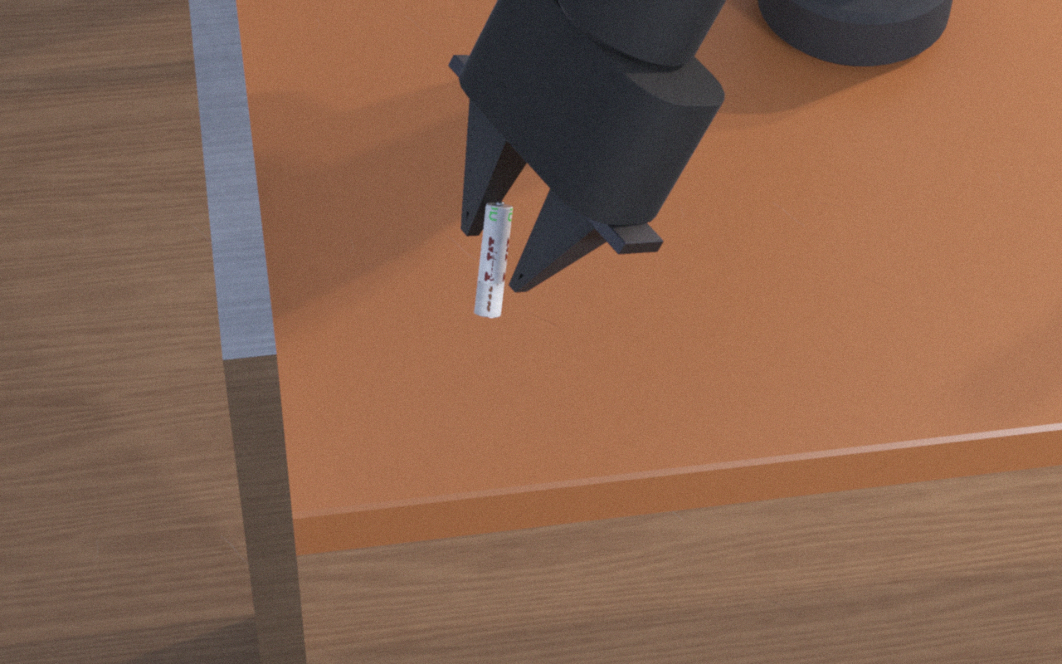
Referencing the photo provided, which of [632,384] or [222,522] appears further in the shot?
[222,522]

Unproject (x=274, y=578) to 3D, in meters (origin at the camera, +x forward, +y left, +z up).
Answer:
(0.942, 0.108, -0.103)

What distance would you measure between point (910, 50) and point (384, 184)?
272 mm

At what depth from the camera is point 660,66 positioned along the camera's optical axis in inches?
31.86

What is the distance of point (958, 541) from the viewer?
1.949 metres

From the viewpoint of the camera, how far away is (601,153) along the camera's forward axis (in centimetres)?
80.5

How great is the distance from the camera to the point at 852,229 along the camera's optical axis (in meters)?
1.043

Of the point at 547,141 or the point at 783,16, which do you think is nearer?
the point at 547,141

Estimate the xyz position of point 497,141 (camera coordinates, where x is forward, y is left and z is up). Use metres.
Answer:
(0.862, 0.013, 0.073)

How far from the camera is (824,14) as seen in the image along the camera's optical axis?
109.4cm

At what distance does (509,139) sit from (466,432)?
0.169 metres

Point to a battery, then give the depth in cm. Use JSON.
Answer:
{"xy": [493, 259], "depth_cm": 87.6}

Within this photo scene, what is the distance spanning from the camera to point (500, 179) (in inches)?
34.40

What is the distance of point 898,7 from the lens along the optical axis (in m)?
1.093

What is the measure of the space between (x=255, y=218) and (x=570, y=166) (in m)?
0.140

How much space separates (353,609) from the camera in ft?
6.195

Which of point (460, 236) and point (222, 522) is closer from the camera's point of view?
point (460, 236)

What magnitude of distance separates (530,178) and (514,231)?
0.035m
